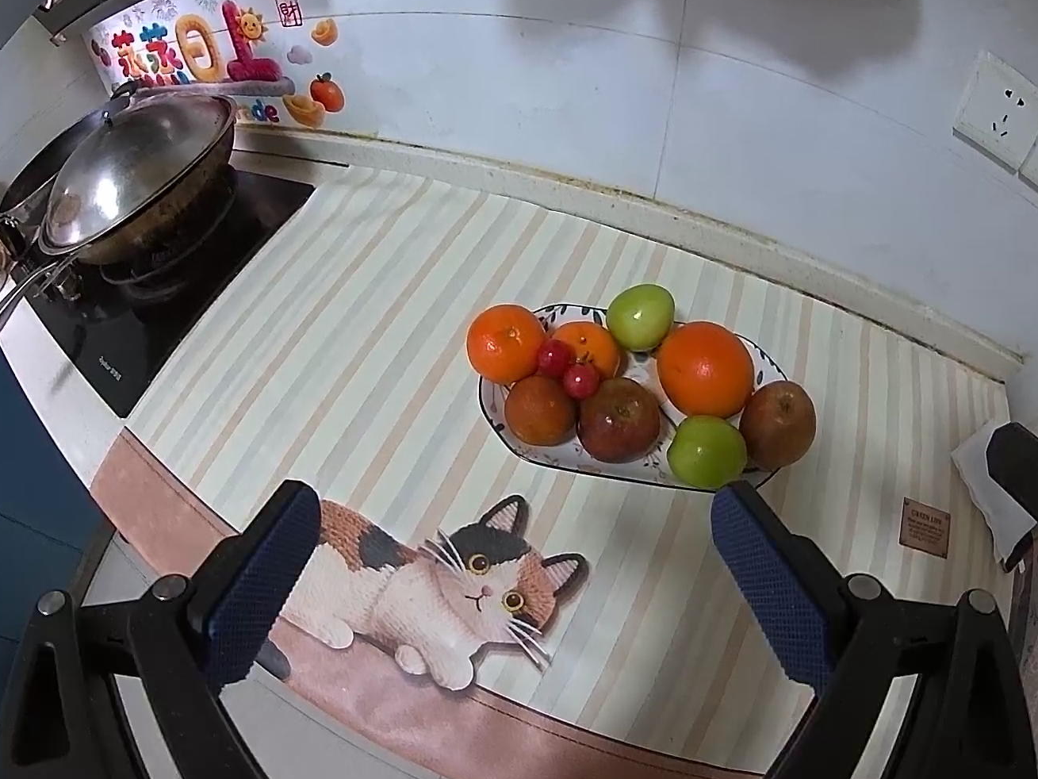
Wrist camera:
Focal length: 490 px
[request] Express, in the camera's frame, the shift needed to bring the plate near <639, 364> to the location of the apple near <618, 428>: left/right, up/down, forward/back.
[reply] 39 mm to the left, 42 mm down, 88 mm back
[request] Is the apple narrow enough to go between the gripper's fingers at their full opening of 30 mm?
[reply] no
[request] where is the small red round fruit near <582, 378> relative to the apple near <618, 428> in camera left/right, up/down, forward/back terms?
[reply] 24 mm to the left, 35 mm up, 16 mm forward
